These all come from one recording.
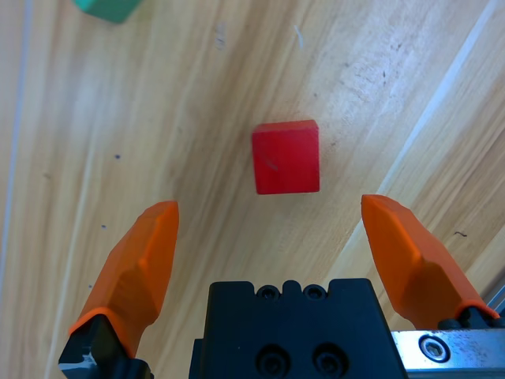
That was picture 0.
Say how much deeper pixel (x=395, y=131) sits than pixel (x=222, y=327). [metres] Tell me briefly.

It's 0.142 metres farther away.

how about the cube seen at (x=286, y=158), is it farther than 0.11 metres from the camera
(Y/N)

Y

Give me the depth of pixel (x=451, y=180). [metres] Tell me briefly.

Roughly 0.216 metres.

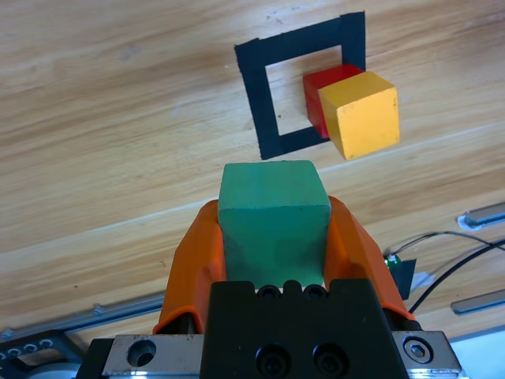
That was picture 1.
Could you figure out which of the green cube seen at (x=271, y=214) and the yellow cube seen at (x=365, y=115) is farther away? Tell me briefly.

I think the yellow cube.

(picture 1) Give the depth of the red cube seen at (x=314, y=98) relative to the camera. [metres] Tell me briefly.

Depth: 0.238 metres.

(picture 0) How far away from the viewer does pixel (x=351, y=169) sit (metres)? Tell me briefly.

Approximately 0.224 metres.

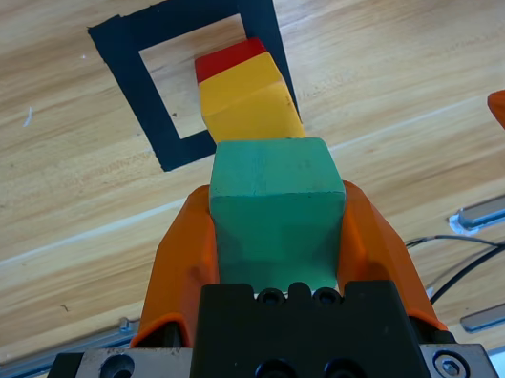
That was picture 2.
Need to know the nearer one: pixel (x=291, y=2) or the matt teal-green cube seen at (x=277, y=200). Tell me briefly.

Closer: the matt teal-green cube seen at (x=277, y=200)

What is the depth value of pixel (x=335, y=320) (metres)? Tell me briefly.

0.073 metres from the camera.

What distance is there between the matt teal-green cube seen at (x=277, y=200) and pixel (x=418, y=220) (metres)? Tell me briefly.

About 0.267 metres.

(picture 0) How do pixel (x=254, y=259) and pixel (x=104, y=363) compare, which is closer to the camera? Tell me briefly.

The closer one is pixel (x=104, y=363).

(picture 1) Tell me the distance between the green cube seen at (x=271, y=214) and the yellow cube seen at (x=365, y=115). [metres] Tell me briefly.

approx 0.114 metres

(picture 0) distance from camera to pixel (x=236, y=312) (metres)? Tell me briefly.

I'd estimate 0.073 metres.

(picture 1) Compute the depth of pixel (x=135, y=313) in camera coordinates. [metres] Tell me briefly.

Looks like 0.377 metres.

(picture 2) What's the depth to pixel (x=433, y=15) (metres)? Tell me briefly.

Roughly 0.230 metres from the viewpoint.

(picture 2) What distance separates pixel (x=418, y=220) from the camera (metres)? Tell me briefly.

Approximately 0.342 metres.

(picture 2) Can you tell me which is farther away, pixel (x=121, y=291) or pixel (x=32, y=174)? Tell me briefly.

I'd go with pixel (x=121, y=291).

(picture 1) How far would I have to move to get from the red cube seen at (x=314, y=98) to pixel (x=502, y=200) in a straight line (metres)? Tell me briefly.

That's roughly 0.295 metres.

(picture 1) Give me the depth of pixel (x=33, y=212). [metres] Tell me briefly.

Estimated at 0.295 metres.

